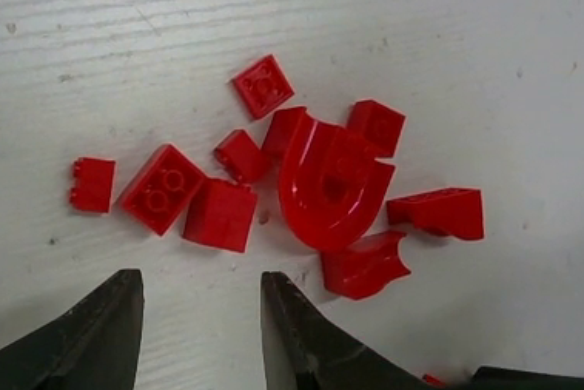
Please report the distance between the lens and the red lego at column 162, row 187. (in cm)
18.2 cm.
Edge to edge, how wide is the red lego at column 162, row 187 (cm)?
2.4 cm.
